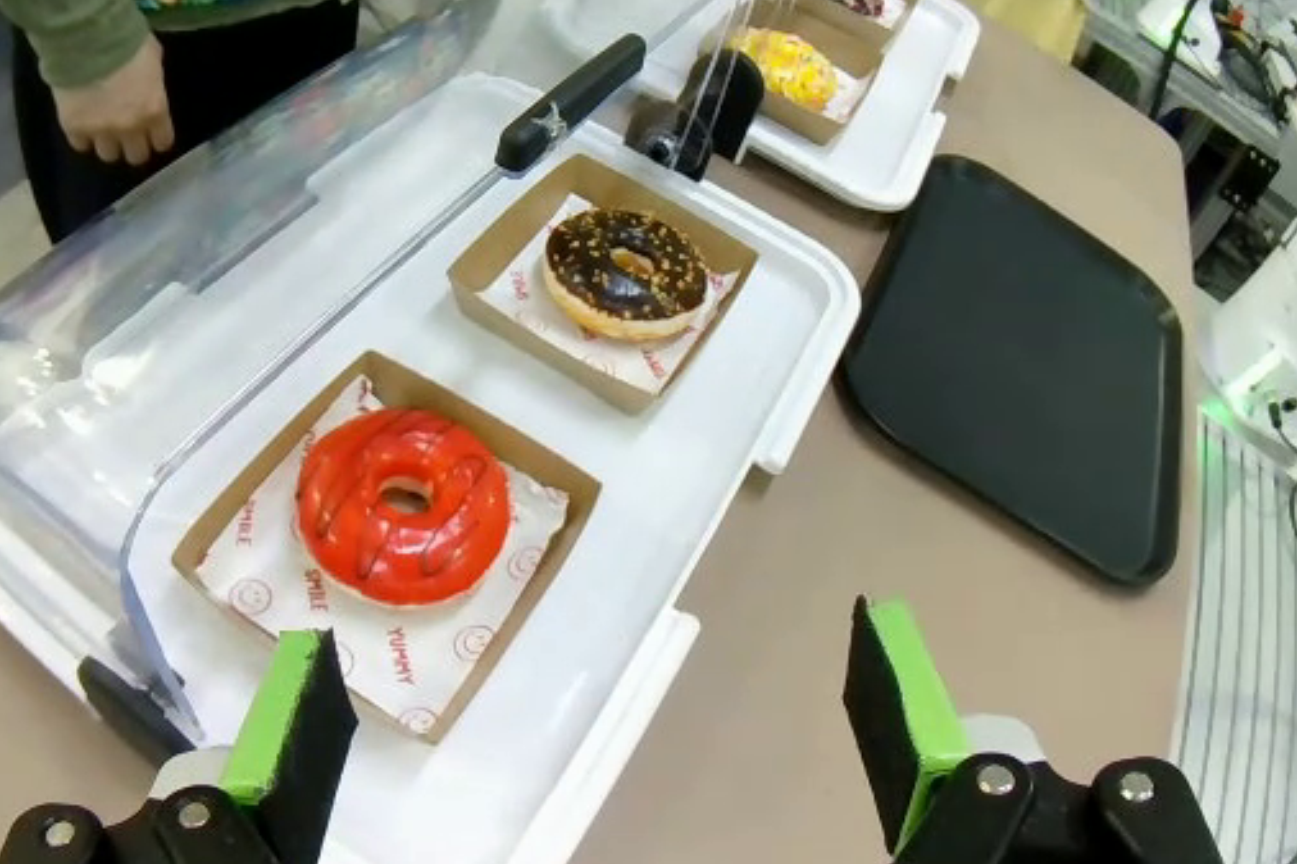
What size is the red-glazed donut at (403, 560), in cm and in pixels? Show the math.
Physical size: about 9.0 cm
Opposite edges: (298, 507), (508, 507)
Apparent size = 508 - 298 = 210 px
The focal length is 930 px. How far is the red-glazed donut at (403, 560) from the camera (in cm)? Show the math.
Distance from the camera = focal length * physical size / apparent size = 930 * 9.0 / 210 = 39.9 cm
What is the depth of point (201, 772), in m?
0.103
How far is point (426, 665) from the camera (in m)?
0.377
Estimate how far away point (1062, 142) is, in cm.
79.8
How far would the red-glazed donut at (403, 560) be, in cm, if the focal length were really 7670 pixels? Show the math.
Distance from the camera = focal length * physical size / apparent size = 7670 * 9.0 / 210 = 328.7 cm
